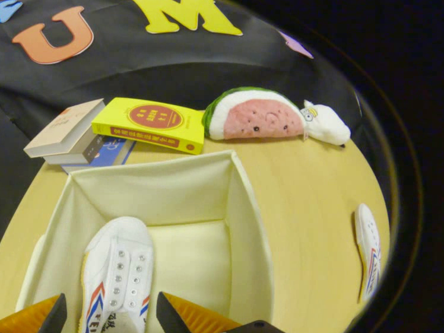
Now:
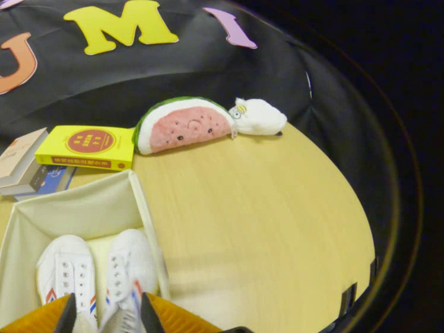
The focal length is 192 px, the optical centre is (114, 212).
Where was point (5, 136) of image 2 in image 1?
[54, 106]
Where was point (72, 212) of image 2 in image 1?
[143, 190]
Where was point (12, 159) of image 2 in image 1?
[63, 126]
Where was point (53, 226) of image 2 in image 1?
[113, 205]
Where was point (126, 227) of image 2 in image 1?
[205, 216]
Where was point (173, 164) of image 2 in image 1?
[244, 154]
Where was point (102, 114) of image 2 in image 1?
[165, 92]
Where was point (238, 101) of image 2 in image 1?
[307, 103]
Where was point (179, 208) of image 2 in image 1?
hidden
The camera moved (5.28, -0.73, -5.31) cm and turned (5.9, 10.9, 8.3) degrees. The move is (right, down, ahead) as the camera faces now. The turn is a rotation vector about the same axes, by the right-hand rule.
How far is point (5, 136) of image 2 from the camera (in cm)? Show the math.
In image 1: (54, 106)
Lens distortion: too large to triangulate
Estimated depth ≈ 71.6 cm
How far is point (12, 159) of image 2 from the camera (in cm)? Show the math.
In image 1: (63, 126)
Lens distortion: too large to triangulate
Estimated depth ≈ 50.9 cm
